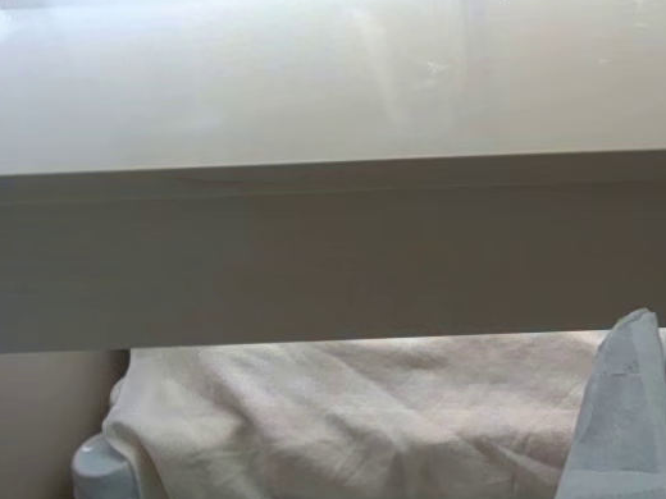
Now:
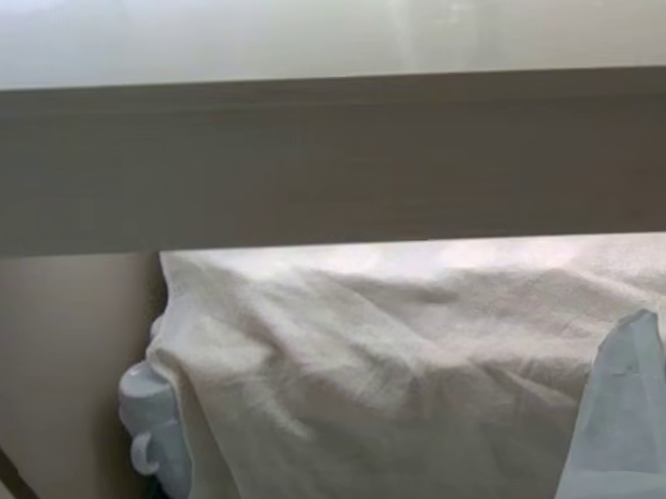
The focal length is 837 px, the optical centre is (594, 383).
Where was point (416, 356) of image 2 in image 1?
[400, 429]
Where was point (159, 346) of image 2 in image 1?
[117, 417]
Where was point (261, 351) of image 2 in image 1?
[230, 422]
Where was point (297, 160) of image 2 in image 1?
[244, 255]
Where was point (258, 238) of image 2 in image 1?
[203, 338]
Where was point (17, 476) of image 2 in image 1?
out of view
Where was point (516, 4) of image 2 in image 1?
[504, 62]
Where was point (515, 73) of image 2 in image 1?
[500, 158]
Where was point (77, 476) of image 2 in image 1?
out of view
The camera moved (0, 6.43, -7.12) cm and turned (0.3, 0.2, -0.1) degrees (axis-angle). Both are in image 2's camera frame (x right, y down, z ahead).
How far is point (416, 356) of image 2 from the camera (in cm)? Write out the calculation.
In image 1: (400, 429)
Lens distortion: small
Without the rotation = (400, 429) rotated by (-0.3, -0.2, 0.1) degrees = (397, 433)
Shift in y = 433 - 356 = 77 px
Pixels from centre = 433 - 383 = 50 px
Depth = (focal length * move down - pixels from centre * move ahead) / shift = (837 * 6.43 - 50 * (-7.12)) / 77 = (5381.91 - (-356)) / 77 = 5737.91 / 77 = 74.5 cm
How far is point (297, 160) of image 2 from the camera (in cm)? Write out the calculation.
In image 1: (244, 255)
Lens distortion: small
Without the rotation = (244, 255) rotated by (-0.3, -0.2, 0.1) degrees = (241, 259)
Shift in y = 259 - 160 = 99 px
Pixels from centre = 259 - 383 = -124 px
Depth = (focal length * move down - pixels from centre * move ahead) / shift = (837 * 6.43 - (-124) * (-7.12)) / 99 = (5381.91 - 882.88) / 99 = 4499.03 / 99 = 45.4 cm
